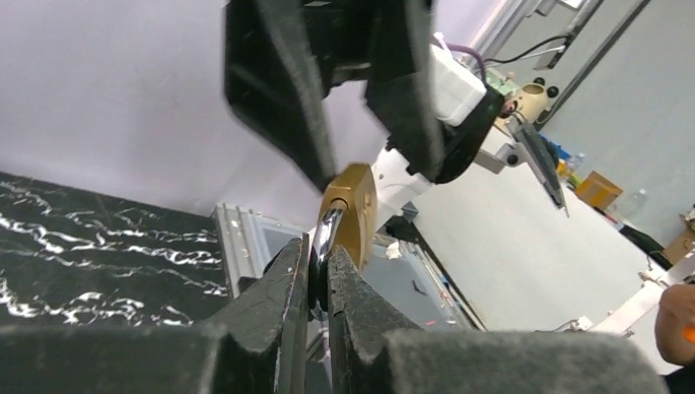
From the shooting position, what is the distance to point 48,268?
0.53 metres

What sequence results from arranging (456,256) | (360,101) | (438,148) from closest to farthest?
1. (438,148)
2. (360,101)
3. (456,256)

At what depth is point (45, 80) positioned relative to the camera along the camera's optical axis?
58.2 centimetres

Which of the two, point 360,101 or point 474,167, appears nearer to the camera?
point 360,101

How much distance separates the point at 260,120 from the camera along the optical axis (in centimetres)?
20.7

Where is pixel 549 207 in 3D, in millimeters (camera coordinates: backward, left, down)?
(-2415, -1083, 57)

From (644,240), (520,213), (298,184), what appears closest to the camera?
(298,184)

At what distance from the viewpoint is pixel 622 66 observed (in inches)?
101.04

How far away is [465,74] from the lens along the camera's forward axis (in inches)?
18.03

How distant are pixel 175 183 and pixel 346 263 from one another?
702 millimetres

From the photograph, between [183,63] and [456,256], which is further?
[456,256]

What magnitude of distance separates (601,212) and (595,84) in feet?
2.80

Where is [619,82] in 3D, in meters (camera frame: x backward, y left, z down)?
(-2.557, -1.540, -0.648)

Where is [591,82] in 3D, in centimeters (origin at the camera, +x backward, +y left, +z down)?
(-267.9, -144.7, -68.0)

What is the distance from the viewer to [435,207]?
9.928ft

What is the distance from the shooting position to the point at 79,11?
549 mm

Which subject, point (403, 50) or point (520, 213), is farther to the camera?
point (520, 213)

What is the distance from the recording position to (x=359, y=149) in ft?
2.82

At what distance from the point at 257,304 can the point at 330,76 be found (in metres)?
0.17

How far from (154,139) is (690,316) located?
0.99 meters

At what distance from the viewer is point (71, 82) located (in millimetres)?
595

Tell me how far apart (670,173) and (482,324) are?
1.23 meters

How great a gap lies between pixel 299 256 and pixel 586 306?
2.39 meters
